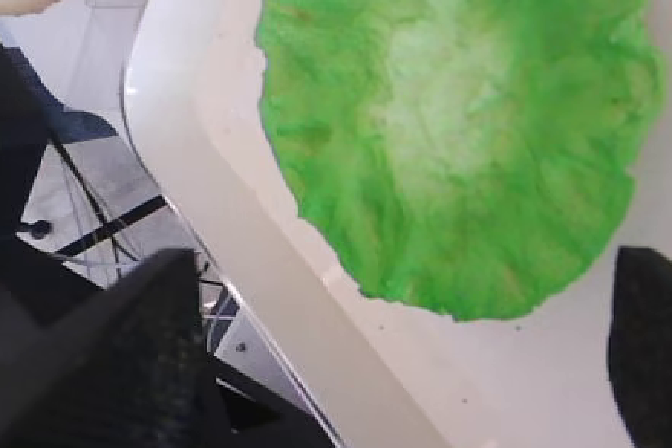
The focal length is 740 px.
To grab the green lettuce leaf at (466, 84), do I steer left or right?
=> right
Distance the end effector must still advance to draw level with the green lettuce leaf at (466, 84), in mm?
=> 75
